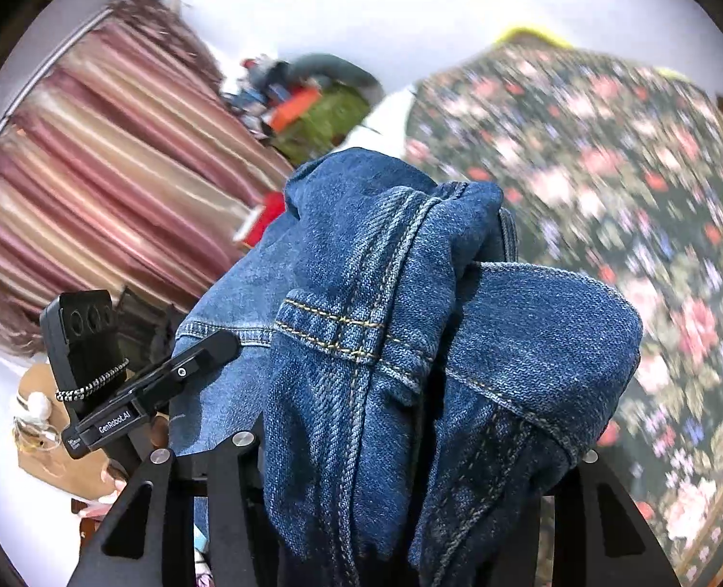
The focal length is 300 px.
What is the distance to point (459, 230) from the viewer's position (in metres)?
0.070

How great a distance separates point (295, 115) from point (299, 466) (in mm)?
1559

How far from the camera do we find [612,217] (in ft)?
0.704

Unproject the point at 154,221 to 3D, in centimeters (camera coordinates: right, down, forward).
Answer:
(-118.9, -42.3, 134.8)

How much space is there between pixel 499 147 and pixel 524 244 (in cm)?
23.4

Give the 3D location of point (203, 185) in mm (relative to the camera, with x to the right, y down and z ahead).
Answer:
(-956, -654, 1509)

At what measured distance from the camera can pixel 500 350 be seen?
2.46 inches

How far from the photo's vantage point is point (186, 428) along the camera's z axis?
0.135m

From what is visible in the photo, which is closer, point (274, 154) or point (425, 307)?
point (425, 307)

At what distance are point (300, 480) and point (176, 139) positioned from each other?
6.477 feet

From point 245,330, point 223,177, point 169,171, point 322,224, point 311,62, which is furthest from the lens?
point 223,177

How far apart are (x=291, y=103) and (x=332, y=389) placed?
5.161 feet

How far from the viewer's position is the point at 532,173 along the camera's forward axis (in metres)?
0.319

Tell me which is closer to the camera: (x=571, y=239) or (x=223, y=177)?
(x=571, y=239)

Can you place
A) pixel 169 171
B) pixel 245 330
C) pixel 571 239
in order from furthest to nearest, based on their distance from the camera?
1. pixel 169 171
2. pixel 571 239
3. pixel 245 330

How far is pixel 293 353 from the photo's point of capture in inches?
2.68

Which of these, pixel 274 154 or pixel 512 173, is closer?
pixel 512 173

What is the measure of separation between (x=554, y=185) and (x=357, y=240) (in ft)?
1.077

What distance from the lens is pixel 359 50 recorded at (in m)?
1.174

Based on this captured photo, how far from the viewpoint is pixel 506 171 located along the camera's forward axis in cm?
37.1

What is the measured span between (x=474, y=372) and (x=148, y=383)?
16.7cm

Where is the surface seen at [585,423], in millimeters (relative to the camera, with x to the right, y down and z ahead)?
(52, 30, 49)

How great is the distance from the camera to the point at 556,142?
335mm
